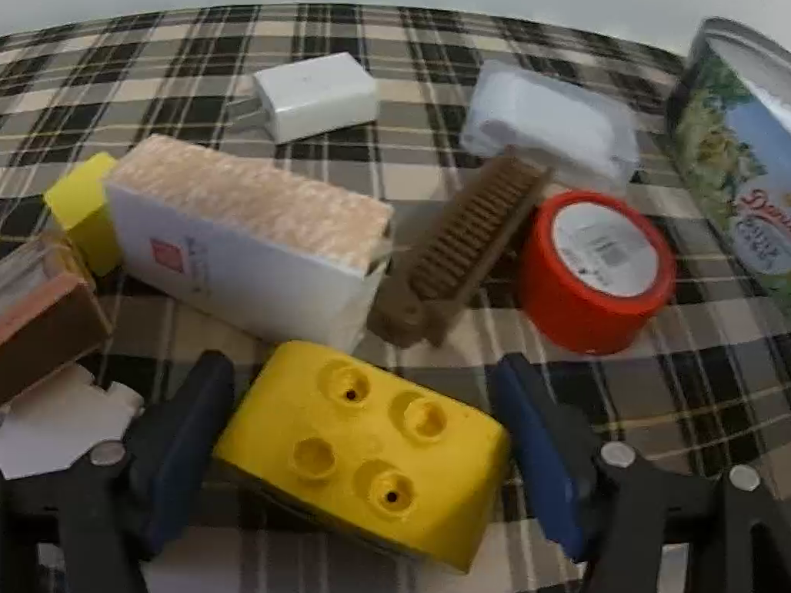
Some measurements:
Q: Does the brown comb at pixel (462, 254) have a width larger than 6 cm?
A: no
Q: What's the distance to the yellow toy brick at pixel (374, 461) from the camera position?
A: 8.5 cm
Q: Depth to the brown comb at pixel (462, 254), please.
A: 14.8 cm
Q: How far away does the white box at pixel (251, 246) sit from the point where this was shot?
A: 10.9 cm
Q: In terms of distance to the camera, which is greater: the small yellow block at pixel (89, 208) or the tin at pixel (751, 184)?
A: the tin
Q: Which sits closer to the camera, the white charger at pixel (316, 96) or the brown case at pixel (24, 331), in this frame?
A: the brown case
